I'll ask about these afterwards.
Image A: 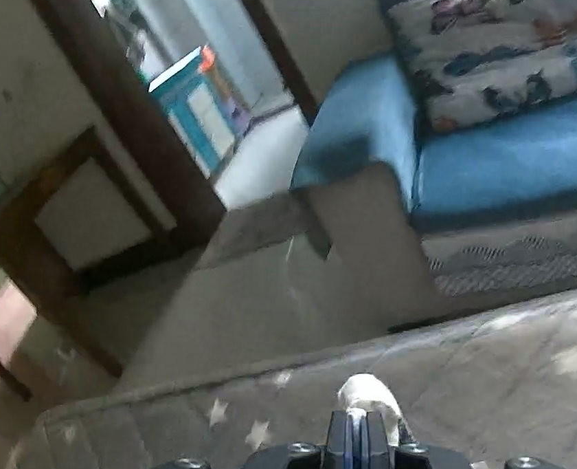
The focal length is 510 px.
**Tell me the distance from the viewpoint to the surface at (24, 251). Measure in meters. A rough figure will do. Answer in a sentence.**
From the viewpoint of this photo, the surface at (24, 251) is 2.4m away.

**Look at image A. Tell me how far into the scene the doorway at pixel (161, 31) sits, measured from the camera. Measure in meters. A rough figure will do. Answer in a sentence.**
The doorway at pixel (161, 31) is at a depth of 3.9m.

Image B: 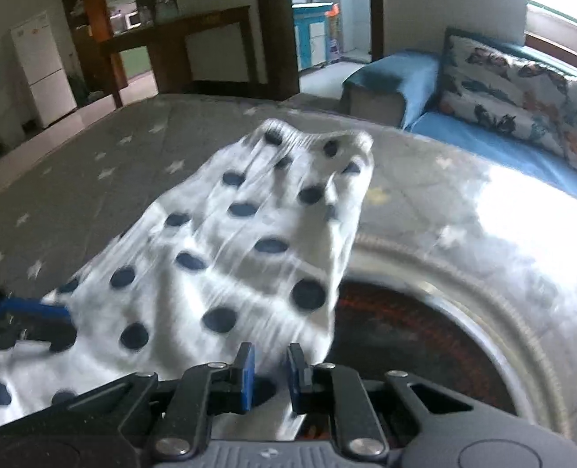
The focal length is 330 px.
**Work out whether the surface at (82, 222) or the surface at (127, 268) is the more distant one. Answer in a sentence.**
Between the surface at (82, 222) and the surface at (127, 268), the greater distance from the camera belongs to the surface at (82, 222).

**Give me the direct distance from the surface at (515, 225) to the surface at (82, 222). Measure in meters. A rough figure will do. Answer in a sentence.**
The Euclidean distance from the surface at (515, 225) to the surface at (82, 222) measures 0.5m.

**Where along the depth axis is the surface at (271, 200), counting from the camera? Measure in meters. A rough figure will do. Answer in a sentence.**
The surface at (271, 200) is at a depth of 0.3m.

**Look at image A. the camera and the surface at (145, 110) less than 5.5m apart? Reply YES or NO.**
YES

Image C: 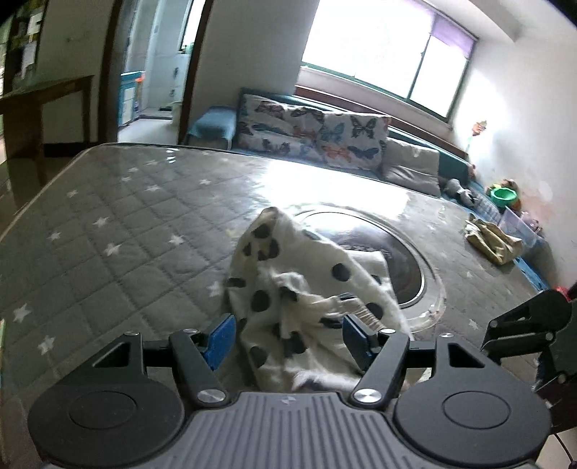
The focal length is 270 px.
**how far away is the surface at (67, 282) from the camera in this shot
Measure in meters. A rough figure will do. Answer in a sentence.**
From where the picture was taken, the surface at (67, 282) is about 0.2m away.

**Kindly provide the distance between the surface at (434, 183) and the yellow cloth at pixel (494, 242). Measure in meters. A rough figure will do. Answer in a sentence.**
The yellow cloth at pixel (494, 242) lies at a distance from the surface at (434, 183) of about 1.7m.

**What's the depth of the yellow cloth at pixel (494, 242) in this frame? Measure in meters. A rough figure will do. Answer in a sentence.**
In camera coordinates, the yellow cloth at pixel (494, 242) has a depth of 0.6m.

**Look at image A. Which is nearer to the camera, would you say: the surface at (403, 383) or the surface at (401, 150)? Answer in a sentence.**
Between the surface at (403, 383) and the surface at (401, 150), the one closer to the camera is the surface at (403, 383).

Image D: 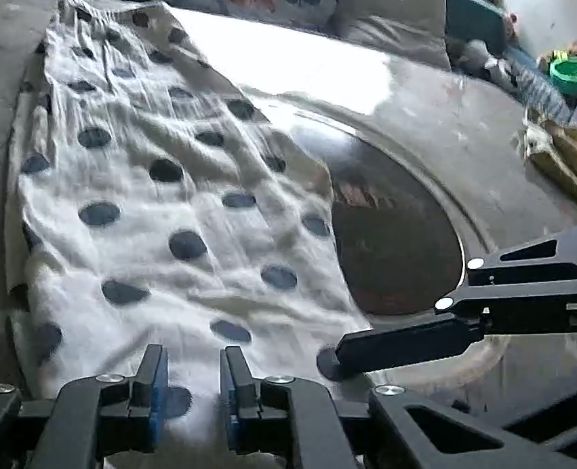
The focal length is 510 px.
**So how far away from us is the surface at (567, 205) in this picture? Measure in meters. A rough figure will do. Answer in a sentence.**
The range from the camera to the surface at (567, 205) is 0.6m.

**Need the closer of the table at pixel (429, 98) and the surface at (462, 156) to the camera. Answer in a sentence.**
Comparing how far the table at pixel (429, 98) and the surface at (462, 156) are from the camera, the nearer is the surface at (462, 156).

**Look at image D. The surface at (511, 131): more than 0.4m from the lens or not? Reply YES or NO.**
YES

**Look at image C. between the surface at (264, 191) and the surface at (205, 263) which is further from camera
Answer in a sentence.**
Comparing the surface at (264, 191) with the surface at (205, 263), the object at greater depth is the surface at (264, 191).

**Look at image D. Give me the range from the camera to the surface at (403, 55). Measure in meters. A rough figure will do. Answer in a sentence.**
The surface at (403, 55) lies at roughly 2.0m from the camera.

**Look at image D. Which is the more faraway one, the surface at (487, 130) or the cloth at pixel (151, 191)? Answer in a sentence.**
From the camera's viewpoint, the farther of the surface at (487, 130) and the cloth at pixel (151, 191) is the surface at (487, 130).

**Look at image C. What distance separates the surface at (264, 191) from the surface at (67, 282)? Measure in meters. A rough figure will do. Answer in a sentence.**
The estimated distance from the surface at (67, 282) to the surface at (264, 191) is 0.4m.

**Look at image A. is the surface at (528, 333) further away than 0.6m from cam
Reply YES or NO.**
NO

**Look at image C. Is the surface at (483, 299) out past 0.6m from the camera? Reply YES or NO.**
NO

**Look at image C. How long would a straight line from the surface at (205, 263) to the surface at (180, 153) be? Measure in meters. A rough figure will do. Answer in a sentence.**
The real-world distance between the surface at (205, 263) and the surface at (180, 153) is approximately 0.4m.

